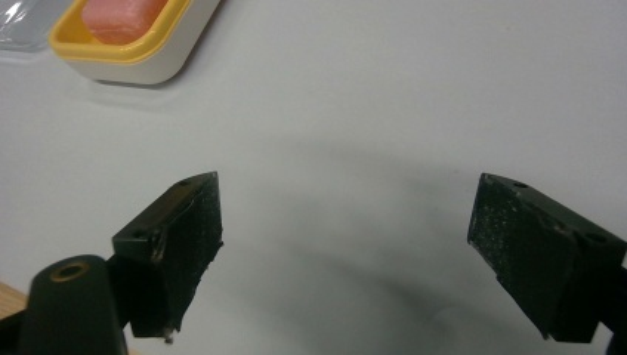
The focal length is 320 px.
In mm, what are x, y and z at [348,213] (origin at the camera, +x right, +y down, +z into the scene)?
(17, 18, 155)

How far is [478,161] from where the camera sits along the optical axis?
15.2cm

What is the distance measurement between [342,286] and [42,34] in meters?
0.346

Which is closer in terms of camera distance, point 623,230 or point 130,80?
point 623,230

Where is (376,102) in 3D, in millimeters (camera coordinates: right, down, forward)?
(35, -42, 180)

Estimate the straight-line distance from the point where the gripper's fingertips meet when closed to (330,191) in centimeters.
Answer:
5.0

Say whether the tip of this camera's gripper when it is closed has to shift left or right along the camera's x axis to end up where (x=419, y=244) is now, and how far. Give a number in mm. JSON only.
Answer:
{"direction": "right", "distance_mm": 38}

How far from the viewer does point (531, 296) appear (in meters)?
0.074

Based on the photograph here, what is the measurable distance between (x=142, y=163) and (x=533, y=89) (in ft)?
0.730

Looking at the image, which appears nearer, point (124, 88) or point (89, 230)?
point (89, 230)

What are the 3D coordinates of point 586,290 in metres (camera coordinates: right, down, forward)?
(0.055, 0.023, 0.064)

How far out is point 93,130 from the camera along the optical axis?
0.719 feet

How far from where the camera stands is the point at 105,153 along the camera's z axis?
8.17 inches

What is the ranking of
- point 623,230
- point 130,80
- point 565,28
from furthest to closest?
1. point 130,80
2. point 565,28
3. point 623,230

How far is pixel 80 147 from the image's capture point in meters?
0.215

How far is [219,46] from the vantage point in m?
0.229

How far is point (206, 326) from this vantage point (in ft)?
0.478

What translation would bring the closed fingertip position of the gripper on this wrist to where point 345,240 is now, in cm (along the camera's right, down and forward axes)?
(0.6, 2.3, 3.7)

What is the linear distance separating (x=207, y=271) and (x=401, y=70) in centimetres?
15.2

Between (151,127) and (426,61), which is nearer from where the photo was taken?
(426,61)

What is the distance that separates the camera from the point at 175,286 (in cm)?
6.9

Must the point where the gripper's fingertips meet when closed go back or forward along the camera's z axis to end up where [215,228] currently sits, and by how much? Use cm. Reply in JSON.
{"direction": "back", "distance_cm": 2.1}

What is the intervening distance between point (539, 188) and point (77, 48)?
0.273 metres

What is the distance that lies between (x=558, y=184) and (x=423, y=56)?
0.318 ft

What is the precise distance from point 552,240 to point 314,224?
0.102 meters

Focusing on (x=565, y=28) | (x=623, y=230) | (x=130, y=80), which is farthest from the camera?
(x=130, y=80)

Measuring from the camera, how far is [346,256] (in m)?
0.146
